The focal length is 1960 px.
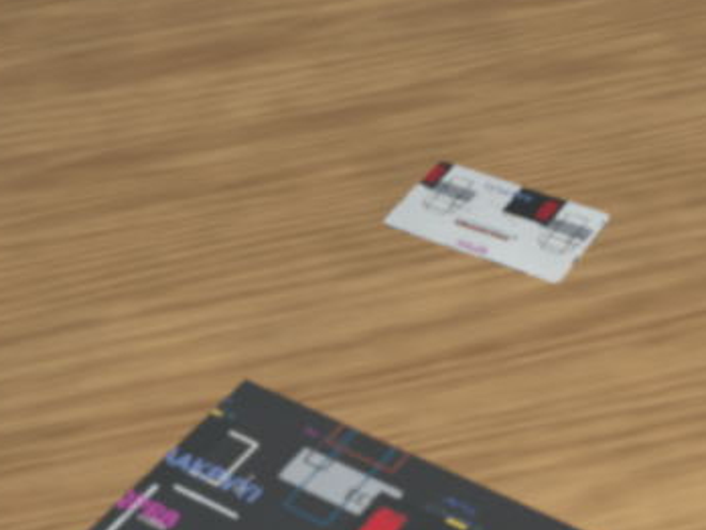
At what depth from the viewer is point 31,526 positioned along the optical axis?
0.73 meters

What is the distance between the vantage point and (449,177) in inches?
35.16

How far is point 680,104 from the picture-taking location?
936 millimetres

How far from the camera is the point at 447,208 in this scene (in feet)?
2.87

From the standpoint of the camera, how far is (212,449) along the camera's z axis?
0.44 m
